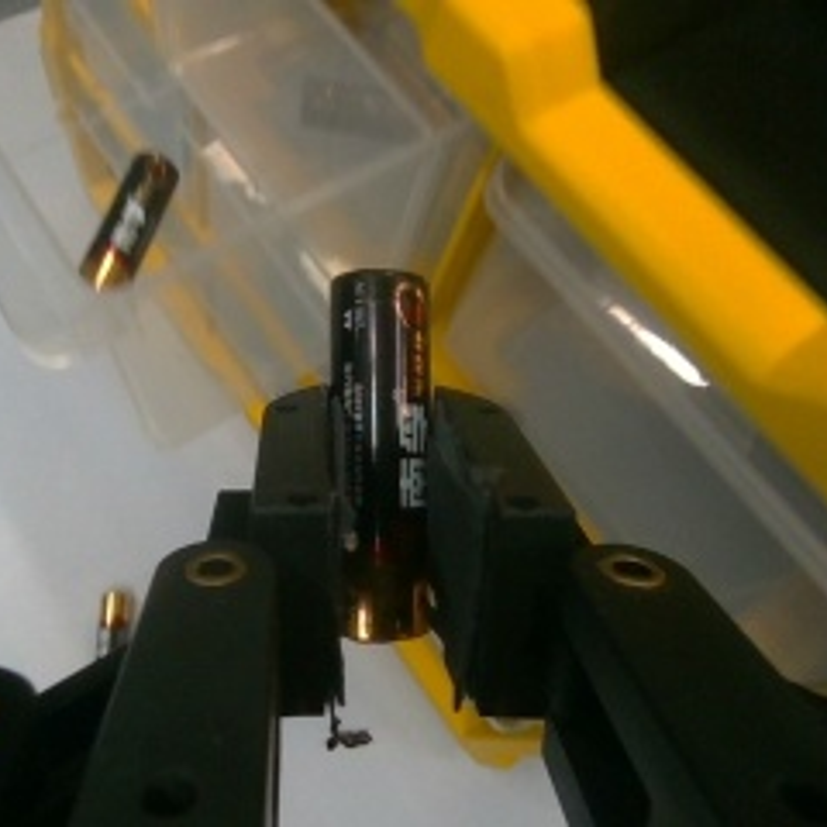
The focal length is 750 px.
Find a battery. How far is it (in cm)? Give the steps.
Position in the image: (384, 449)
Opposite edges: (380, 270), (380, 639)
Span in the image = 639 - 270 = 369 px
Actual span ≈ 5.0 cm
Depth = focal length * actual span / span in the image = 750 * 5.0 / 369 = 10.2 cm
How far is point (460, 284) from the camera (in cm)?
18.3
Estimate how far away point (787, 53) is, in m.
0.122
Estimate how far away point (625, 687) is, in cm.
5.9
